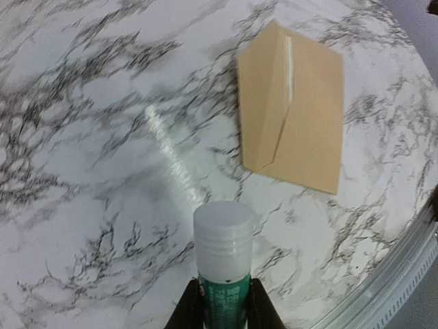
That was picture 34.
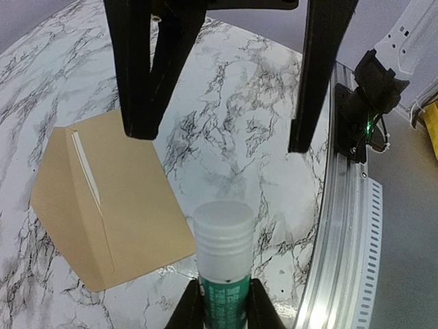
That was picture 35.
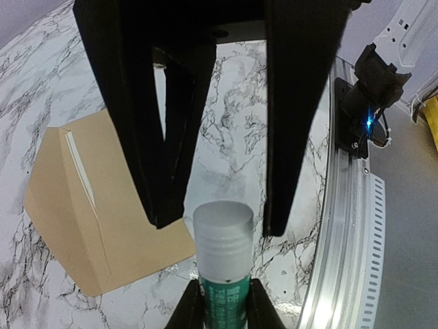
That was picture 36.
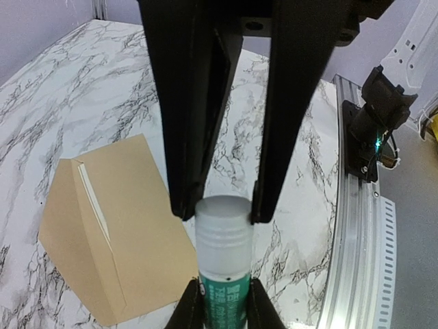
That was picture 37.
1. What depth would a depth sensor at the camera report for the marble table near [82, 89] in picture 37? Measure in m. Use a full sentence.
The depth of the marble table near [82, 89] in picture 37 is 0.348 metres.
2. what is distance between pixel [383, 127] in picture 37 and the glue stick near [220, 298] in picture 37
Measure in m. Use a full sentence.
In the real scene, pixel [383, 127] in picture 37 and the glue stick near [220, 298] in picture 37 are separated by 0.375 metres, point to point.
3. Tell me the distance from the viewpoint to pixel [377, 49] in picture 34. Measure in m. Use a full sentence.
The range from the camera to pixel [377, 49] in picture 34 is 0.332 metres.
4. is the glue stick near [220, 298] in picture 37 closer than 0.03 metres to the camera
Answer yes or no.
No.
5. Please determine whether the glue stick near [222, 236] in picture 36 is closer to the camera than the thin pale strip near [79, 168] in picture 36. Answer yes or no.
Yes.
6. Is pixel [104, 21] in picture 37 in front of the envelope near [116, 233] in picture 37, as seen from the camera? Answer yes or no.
No.
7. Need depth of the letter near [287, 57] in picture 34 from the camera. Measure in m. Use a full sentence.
In camera coordinates, the letter near [287, 57] in picture 34 has a depth of 0.273 metres.
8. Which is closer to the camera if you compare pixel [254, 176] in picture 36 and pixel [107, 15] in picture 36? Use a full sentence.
For pixel [254, 176] in picture 36 versus pixel [107, 15] in picture 36, closer to the camera is pixel [107, 15] in picture 36.
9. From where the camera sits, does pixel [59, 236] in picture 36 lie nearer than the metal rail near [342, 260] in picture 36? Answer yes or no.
Yes.
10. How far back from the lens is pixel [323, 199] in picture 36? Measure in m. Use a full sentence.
Pixel [323, 199] in picture 36 lies at roughly 0.292 metres from the camera.
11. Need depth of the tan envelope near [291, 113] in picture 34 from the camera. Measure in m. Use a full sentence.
The picture puts the tan envelope near [291, 113] in picture 34 at a depth of 0.260 metres.
